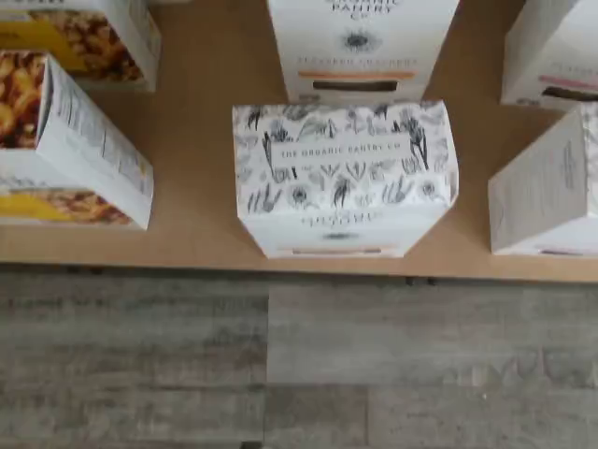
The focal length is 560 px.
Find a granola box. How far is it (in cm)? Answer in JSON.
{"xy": [348, 181], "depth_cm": 31.0}
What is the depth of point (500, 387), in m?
0.534
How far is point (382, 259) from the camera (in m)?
0.486
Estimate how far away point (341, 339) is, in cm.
54.7
